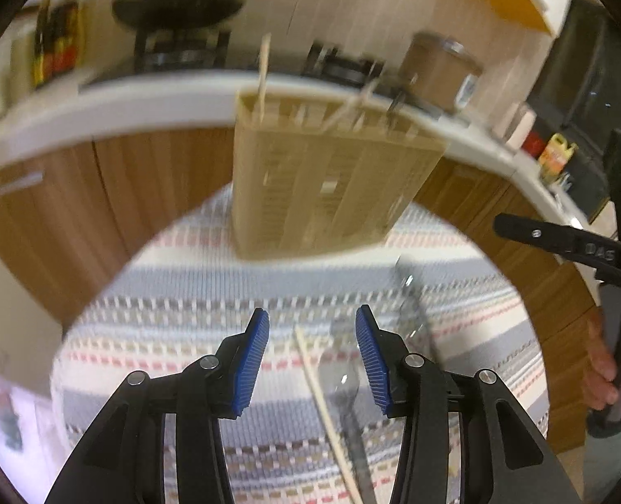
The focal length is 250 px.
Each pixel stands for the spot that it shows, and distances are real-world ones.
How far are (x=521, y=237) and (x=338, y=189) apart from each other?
155mm

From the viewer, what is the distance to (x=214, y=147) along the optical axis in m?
0.32

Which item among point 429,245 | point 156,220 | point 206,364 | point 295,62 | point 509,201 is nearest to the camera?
point 206,364

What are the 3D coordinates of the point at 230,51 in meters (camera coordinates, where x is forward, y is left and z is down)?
(0.484, 0.210, -0.526)

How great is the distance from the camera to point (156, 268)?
21.7 cm

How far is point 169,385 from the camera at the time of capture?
6.7 centimetres

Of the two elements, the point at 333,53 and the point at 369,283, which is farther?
the point at 333,53

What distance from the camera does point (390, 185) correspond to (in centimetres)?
21.9

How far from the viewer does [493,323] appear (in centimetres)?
27.5

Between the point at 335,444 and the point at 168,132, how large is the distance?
393mm

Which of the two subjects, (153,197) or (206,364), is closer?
(206,364)

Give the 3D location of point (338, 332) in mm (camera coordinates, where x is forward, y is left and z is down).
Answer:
(227, -26, 75)

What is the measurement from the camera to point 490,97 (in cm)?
85.1

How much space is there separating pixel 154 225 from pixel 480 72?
3.317 ft

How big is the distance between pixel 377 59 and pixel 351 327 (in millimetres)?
1026

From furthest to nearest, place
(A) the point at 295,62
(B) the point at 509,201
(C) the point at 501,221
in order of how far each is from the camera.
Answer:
(B) the point at 509,201, (A) the point at 295,62, (C) the point at 501,221

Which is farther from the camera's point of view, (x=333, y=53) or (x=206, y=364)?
(x=333, y=53)

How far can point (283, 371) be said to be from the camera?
0.19 metres

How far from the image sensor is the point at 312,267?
26.5 cm

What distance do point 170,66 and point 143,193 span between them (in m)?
0.24

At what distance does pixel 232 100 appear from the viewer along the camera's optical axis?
10.45 inches

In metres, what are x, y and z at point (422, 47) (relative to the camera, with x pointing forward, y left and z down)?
(0.544, -0.353, -0.648)

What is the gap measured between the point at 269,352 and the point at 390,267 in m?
0.17
